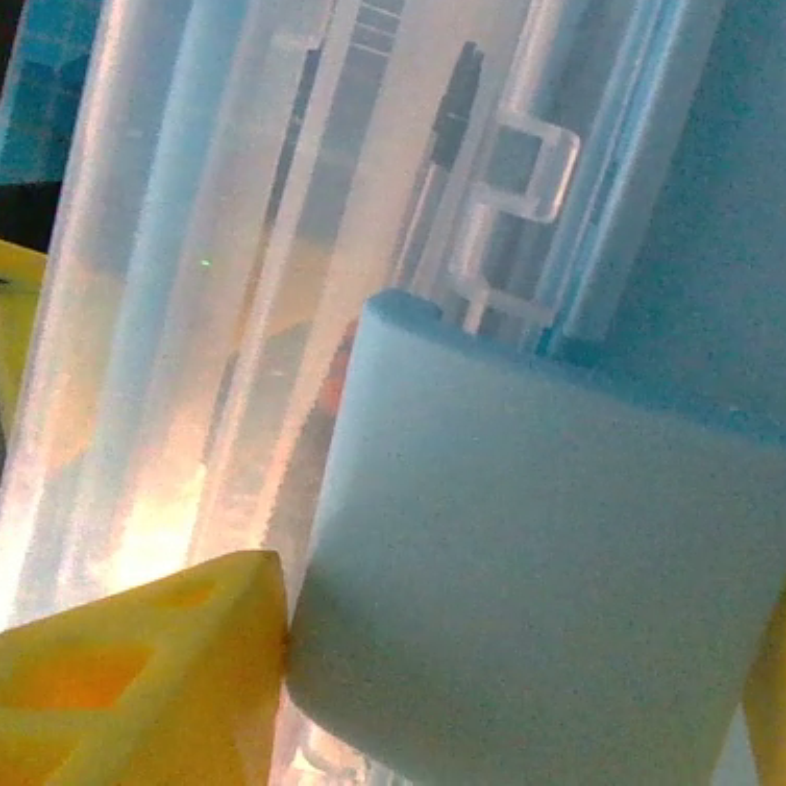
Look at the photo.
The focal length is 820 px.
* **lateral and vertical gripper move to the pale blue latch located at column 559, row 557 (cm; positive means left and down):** (-0.4, -1.5)
